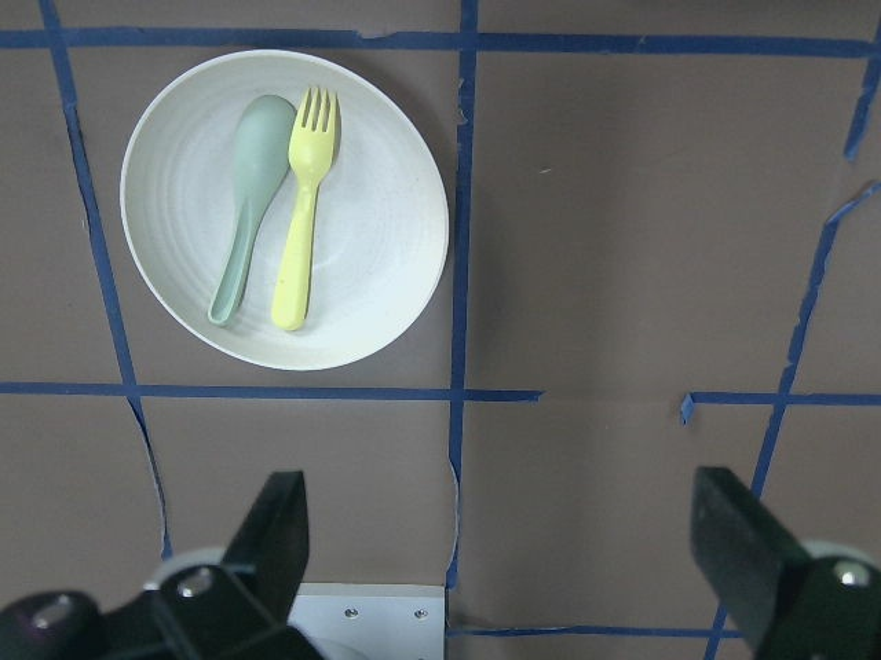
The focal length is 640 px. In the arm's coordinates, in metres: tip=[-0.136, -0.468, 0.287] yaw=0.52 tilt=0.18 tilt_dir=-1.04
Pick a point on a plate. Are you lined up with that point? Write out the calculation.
Plate: at (383, 213)
Spot straight below the gripper: (476, 227)
Error right in the picture ~ -0.059 m
Error up in the picture ~ 0.011 m
Picture right, in the arm's axes = (cos(yaw), sin(yaw)) = (cos(0.52), sin(0.52)) = (0.868, 0.497)
Picture up, in the arm's axes = (-sin(yaw), cos(yaw)) = (-0.497, 0.868)
Move = error right * picture right + error up * picture up = -0.059 * (0.868, 0.497) + 0.011 * (-0.497, 0.868) = (-0.057, -0.020) m
Goal = tip + move = (-0.136, -0.468) + (-0.057, -0.020) = (-0.193, -0.488) m
Distance to move = sqrt((-0.057)**2 + (-0.020)**2) = 0.060 m
Lined up (within 0.02 m)? 0.060 >= 0.02, so no
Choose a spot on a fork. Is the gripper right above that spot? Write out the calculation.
Fork: at (313, 136)
Spot straight below the gripper: (476, 227)
Error right in the picture ~ -0.095 m
Error up in the picture ~ 0.060 m
Picture right, in the arm's axes = (cos(yaw), sin(yaw)) = (cos(0.52), sin(0.52)) = (0.868, 0.497)
Picture up, in the arm's axes = (-sin(yaw), cos(yaw)) = (-0.497, 0.868)
Move = error right * picture right + error up * picture up = -0.095 * (0.868, 0.497) + 0.060 * (-0.497, 0.868) = (-0.112, 0.005) m
Goal = tip + move = (-0.136, -0.468) + (-0.112, 0.005) = (-0.248, -0.463) m
Distance to move = sqrt((-0.112)**2 + 0.005**2) = 0.112 m
Lined up (within 0.02 m)? 0.112 >= 0.02, so no
